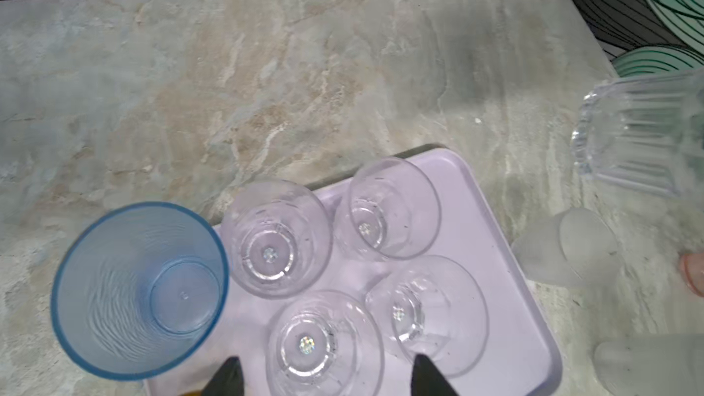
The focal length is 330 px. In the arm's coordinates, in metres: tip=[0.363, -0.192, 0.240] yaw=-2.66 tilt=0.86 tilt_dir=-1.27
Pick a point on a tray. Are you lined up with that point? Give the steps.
Tray: pixel (513, 378)
Where the gripper would land if it went straight down: (271, 338)
Offset right in the picture ≈ 0.252 m
Offset up in the picture ≈ -0.039 m
Picture right, in the arm's axes = (cos(yaw), sin(yaw)) = (cos(-2.66), sin(-2.66)) = (-0.886, -0.463)
Picture up, in the arm's axes = (-sin(yaw), cos(yaw)) = (0.463, -0.886)
Move = offset right * picture right + offset up * picture up = 0.252 * (-0.886, -0.463) + (-0.039) * (0.463, -0.886) = (-0.241, -0.082) m
Goal = tip + move = (0.363, -0.192) + (-0.241, -0.082) = (0.122, -0.274) m
Distance to move = sqrt((-0.241)^2 + (-0.082)^2) = 0.255 m
Lined up (within 0.02 m)? 0.255 >= 0.02, so no
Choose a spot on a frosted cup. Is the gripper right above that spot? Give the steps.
Frosted cup: pixel (680, 376)
Where the gripper would land if it went straight down: (271, 338)
Offset right in the picture ≈ 0.350 m
Offset up in the picture ≈ -0.030 m
Picture right, in the arm's axes = (cos(yaw), sin(yaw)) = (cos(-2.66), sin(-2.66)) = (-0.886, -0.463)
Picture up, in the arm's axes = (-sin(yaw), cos(yaw)) = (0.463, -0.886)
Move = offset right * picture right + offset up * picture up = 0.350 * (-0.886, -0.463) + (-0.030) * (0.463, -0.886) = (-0.324, -0.135) m
Goal = tip + move = (0.363, -0.192) + (-0.324, -0.135) = (0.039, -0.327) m
Distance to move = sqrt((-0.324)^2 + (-0.135)^2) = 0.351 m
Lined up (within 0.02 m)? 0.351 >= 0.02, so no
